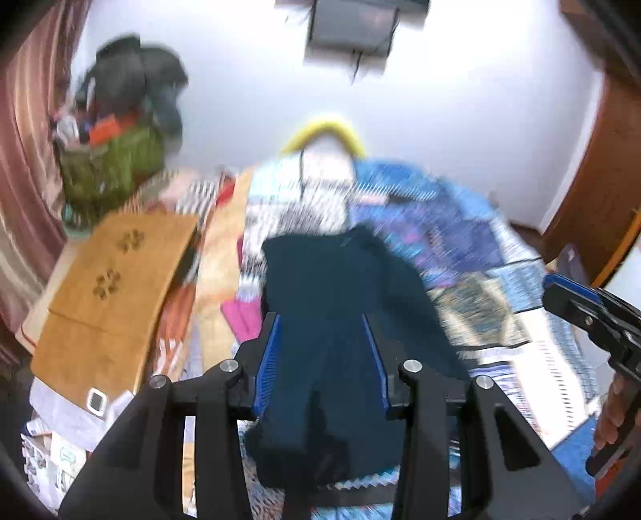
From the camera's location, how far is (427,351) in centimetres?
23.9

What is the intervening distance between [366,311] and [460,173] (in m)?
1.575

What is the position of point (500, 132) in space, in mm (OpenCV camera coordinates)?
(1189, -835, 1146)

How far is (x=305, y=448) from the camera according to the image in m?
0.180

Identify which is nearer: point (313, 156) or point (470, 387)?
point (470, 387)

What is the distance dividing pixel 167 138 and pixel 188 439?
5.091 ft

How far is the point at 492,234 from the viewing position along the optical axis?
1.755 feet

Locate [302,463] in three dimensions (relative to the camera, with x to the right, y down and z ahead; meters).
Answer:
(-0.018, 0.193, 0.171)

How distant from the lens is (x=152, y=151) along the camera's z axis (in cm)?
104.9

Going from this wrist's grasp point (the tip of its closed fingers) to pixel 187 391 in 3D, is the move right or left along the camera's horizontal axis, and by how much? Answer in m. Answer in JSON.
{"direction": "left", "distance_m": 0.045}

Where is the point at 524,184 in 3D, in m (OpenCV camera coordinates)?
(1.638, -0.593, 1.414)

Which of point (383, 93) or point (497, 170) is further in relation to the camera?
point (497, 170)

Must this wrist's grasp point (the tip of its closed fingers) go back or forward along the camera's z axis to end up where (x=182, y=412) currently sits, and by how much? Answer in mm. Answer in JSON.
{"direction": "back", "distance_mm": 70}

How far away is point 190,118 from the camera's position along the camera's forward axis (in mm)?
1109

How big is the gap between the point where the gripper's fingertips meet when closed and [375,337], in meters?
0.037

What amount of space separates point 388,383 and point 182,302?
0.476 meters

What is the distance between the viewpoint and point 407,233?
54.9 cm

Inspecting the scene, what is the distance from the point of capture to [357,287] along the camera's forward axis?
30.0 centimetres

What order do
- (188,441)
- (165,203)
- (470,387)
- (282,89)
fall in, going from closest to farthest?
(470,387) < (188,441) < (165,203) < (282,89)

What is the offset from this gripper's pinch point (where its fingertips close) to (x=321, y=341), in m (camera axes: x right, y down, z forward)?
(0.000, 0.054, 0.122)

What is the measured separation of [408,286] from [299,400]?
0.186m

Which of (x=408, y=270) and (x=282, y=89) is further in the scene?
(x=282, y=89)

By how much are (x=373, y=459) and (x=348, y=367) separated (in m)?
0.102

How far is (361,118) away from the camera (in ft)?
3.891

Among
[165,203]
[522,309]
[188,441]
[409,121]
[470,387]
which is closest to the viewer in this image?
[470,387]

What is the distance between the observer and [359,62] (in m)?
0.949

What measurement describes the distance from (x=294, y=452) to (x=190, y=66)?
1.566 metres
